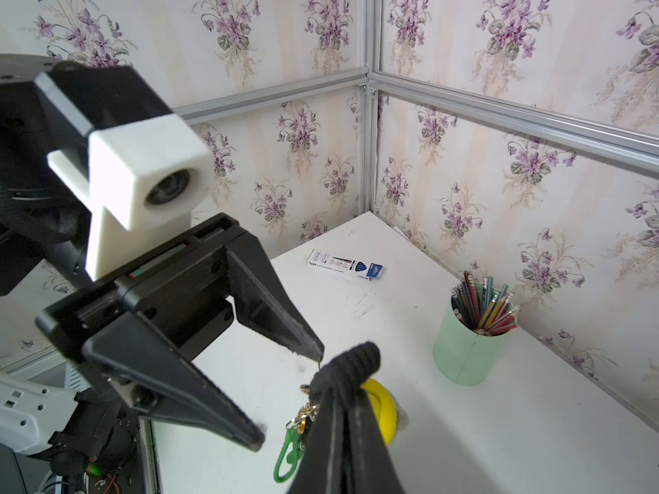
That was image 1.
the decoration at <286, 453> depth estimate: 45.9 cm
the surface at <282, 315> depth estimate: 14.9 cm
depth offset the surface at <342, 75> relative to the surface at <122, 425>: 17.6 cm
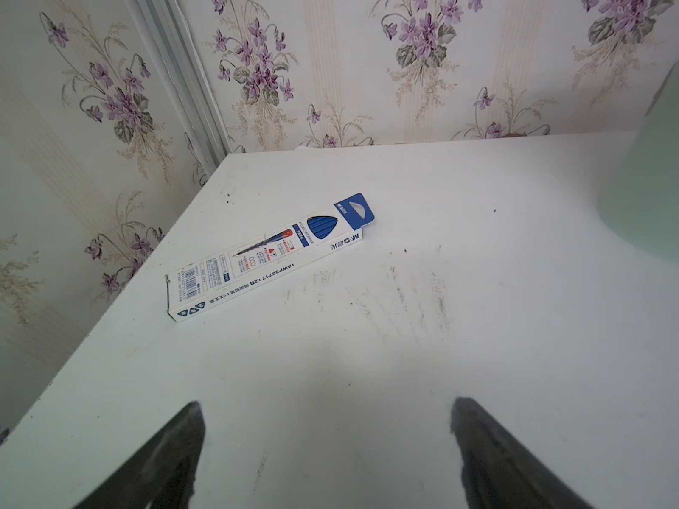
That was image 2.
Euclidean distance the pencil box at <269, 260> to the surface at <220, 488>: 15.4 cm
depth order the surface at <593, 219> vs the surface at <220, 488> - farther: the surface at <593, 219>
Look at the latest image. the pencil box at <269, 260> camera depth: 25.9 cm
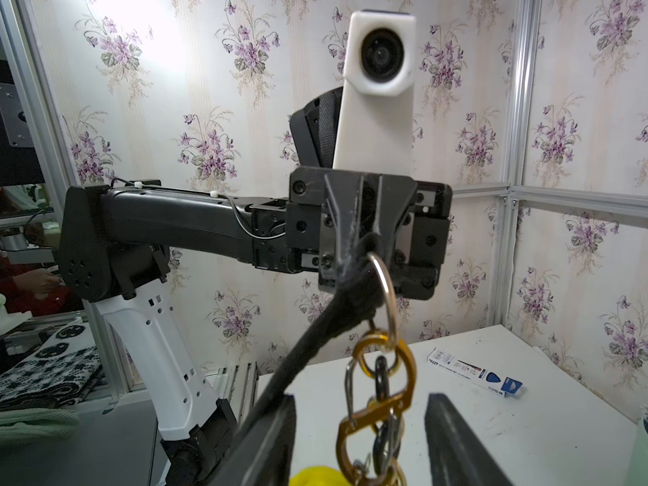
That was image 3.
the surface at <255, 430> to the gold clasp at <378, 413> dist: 4.5 cm
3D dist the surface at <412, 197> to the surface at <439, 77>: 67.1 cm
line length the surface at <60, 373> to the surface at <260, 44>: 83.1 cm
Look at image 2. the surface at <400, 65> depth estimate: 36.7 cm
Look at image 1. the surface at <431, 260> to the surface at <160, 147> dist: 73.6 cm
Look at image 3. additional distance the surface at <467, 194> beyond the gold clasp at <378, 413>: 61.3 cm
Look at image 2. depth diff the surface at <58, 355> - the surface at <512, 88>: -9.6 cm
